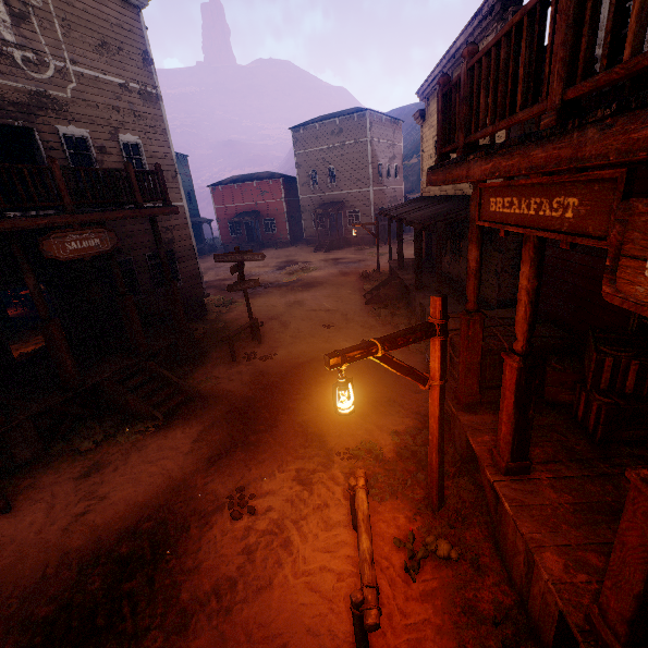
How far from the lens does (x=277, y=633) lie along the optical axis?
12.9 ft

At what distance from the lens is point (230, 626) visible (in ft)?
13.3

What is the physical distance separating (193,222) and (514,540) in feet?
130

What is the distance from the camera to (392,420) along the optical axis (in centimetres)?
748

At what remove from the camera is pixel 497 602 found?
13.0 feet

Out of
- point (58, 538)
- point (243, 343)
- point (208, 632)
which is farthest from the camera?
point (243, 343)

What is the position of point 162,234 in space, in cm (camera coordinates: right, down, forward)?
(-639, -354, 1403)

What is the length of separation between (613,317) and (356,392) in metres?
5.37

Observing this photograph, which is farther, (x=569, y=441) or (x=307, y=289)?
(x=307, y=289)

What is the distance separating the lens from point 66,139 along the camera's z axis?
637 inches

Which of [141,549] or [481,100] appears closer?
[481,100]

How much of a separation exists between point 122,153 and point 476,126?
12.7m

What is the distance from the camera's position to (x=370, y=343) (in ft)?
12.4

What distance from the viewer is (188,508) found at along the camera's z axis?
5.83m

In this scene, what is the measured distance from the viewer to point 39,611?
4.47 metres

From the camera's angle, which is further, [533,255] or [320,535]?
[320,535]

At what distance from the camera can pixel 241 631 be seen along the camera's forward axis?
13.1ft

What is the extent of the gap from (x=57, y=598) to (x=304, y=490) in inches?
140

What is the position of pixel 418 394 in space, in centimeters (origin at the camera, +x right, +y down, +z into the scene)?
(228, 170, 830)

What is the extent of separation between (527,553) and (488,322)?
184 inches

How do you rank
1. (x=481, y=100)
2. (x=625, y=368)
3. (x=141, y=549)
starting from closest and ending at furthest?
(x=481, y=100)
(x=625, y=368)
(x=141, y=549)

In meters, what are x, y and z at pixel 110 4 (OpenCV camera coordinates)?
(-7.04, -10.53, 11.91)

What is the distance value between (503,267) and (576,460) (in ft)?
22.1
